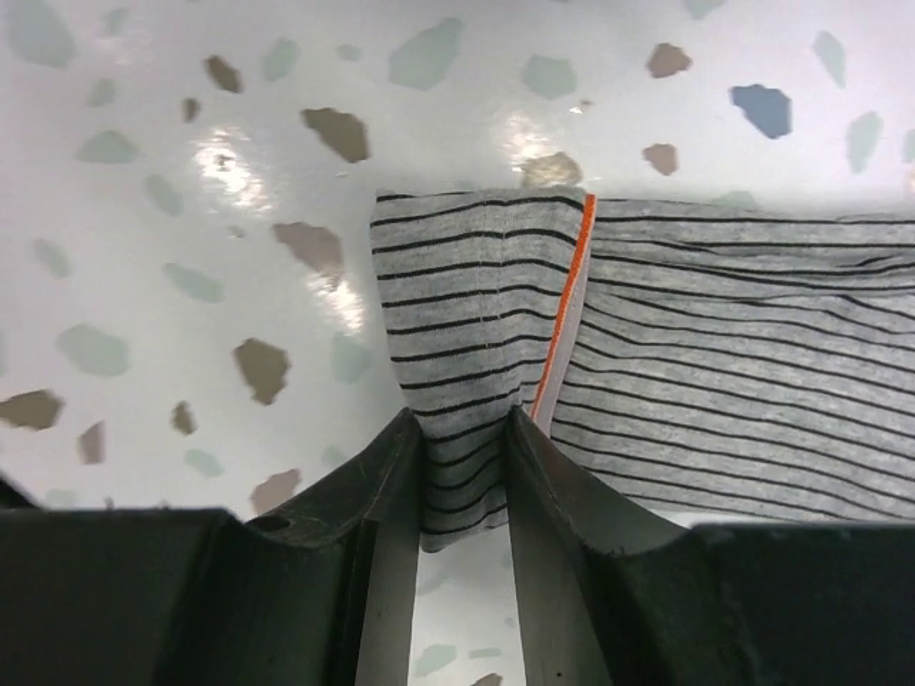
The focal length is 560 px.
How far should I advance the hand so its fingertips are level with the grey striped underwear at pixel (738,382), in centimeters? Close to 1.8 centimeters.
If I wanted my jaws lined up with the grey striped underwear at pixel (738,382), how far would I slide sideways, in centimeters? Roughly 8.2 centimeters to the right.
